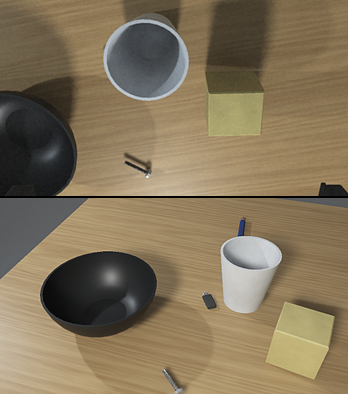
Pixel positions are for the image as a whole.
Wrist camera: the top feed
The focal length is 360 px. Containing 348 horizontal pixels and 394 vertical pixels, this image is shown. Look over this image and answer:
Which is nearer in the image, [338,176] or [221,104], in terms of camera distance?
[221,104]

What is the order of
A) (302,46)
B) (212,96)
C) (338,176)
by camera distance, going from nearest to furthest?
(212,96)
(302,46)
(338,176)

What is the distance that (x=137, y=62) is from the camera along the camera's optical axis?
40.5cm

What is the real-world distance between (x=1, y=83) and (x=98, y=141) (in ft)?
0.452

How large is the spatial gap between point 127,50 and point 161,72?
0.046 meters

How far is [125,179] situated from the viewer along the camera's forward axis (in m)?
0.500

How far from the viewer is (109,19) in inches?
16.04

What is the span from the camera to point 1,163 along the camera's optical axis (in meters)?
0.467

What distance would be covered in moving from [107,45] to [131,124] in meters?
0.156

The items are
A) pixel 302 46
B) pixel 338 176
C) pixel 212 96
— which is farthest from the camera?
pixel 338 176

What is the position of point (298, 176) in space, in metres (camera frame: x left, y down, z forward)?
(-0.169, 0.106, 0.493)

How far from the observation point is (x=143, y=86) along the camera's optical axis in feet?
1.210

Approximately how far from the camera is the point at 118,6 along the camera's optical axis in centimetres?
40.1

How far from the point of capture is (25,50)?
0.424 metres

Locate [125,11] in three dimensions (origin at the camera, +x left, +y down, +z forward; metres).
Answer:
(0.054, -0.096, 0.404)

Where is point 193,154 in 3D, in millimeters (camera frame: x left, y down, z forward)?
(-26, 75, 481)

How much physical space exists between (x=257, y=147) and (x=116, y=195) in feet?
0.677

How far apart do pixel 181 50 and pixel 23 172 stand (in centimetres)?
27.6

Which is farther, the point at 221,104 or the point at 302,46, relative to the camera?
the point at 302,46

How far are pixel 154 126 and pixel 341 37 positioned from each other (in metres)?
0.245

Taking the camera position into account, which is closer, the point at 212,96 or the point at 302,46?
the point at 212,96

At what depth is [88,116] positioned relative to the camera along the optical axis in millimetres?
459

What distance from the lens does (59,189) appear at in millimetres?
439
